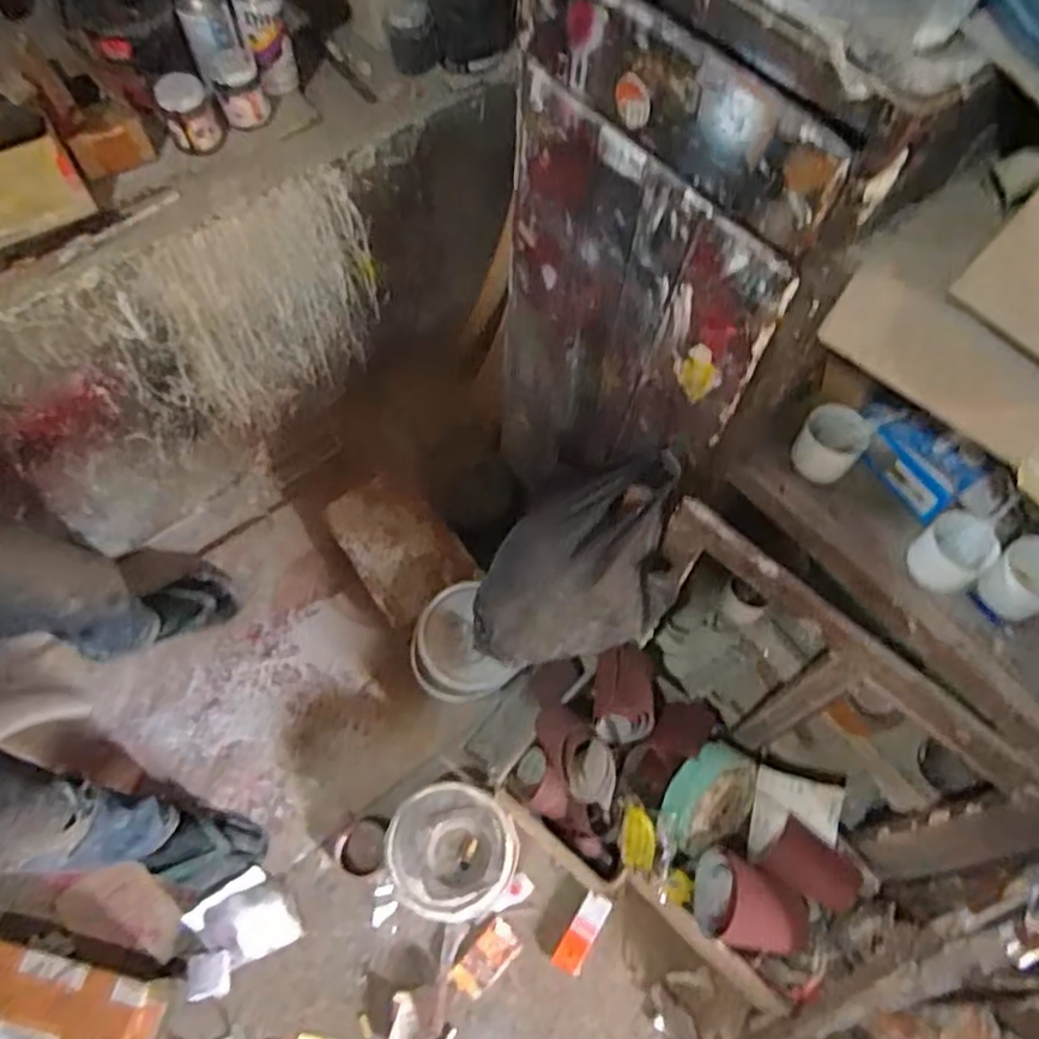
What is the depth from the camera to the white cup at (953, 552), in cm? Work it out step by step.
Opposite edges: (986, 520), (921, 588)
True size across the line of sight ≈ 9.5 cm
Size in pixels = sqrt((986 - 921)^2 + (588 - 520)^2) = 94 px
Focal length ≈ 740 px
Distance from the camera = focal length * true size / size in pixels = 740 * 9.5 / 94 = 74.8 cm
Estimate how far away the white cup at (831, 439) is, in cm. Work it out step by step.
Opposite edges: (853, 409), (802, 478)
True size across the line of sight ≈ 9.0 cm
Size in pixels = sqrt((853 - 802)^2 + (478 - 409)^2) = 86 px
Distance from the camera = focal length * true size / size in pixels = 740 * 9.0 / 86 = 77.4 cm
